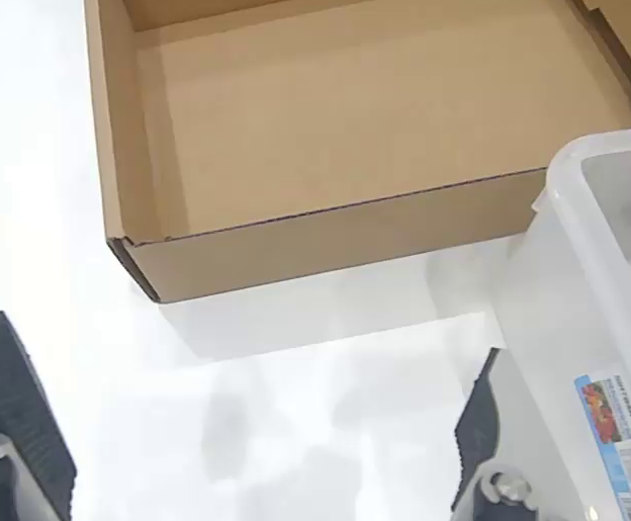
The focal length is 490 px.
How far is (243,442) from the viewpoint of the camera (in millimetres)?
225

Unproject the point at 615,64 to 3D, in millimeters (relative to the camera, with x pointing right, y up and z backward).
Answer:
(181, 118, -340)

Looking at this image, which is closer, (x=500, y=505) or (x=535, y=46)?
(x=500, y=505)

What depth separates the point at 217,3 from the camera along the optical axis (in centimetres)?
34.3

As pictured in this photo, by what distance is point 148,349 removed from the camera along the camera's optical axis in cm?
24.6

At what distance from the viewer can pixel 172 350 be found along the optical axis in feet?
0.808

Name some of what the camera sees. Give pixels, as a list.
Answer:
- clear bin (596, 149)

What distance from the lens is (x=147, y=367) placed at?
0.242m

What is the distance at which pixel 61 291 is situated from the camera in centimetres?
25.7

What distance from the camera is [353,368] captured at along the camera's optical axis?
24.3cm

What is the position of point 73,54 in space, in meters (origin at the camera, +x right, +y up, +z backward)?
(-0.173, 0.150, -0.340)

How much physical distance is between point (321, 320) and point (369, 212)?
0.063m

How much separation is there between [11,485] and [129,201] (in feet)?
0.525

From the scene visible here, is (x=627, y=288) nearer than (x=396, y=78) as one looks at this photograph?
Yes

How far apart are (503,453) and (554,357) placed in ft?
0.455

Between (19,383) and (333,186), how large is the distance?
0.224 meters

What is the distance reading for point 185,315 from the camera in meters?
0.255
